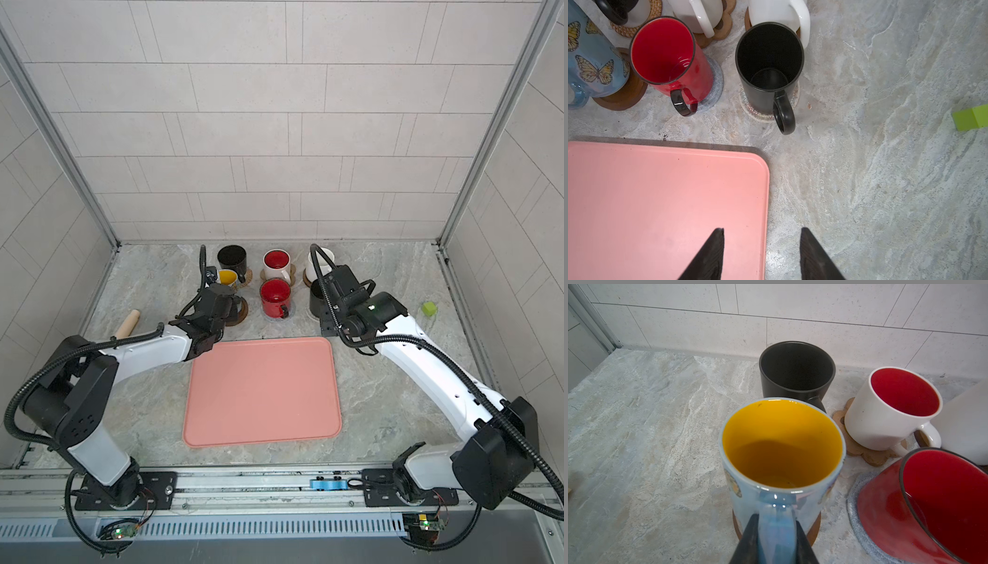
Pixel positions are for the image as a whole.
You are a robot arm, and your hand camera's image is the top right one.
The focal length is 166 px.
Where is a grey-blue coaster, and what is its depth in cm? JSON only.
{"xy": [715, 86], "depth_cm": 29.8}
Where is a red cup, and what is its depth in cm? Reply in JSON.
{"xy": [667, 57], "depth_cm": 27.4}
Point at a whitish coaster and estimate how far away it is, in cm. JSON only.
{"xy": [760, 115], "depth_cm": 28.8}
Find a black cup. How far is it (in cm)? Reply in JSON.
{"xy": [769, 67], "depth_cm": 28.5}
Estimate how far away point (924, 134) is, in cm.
27.4
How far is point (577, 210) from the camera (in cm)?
29.3
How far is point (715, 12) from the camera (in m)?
0.28
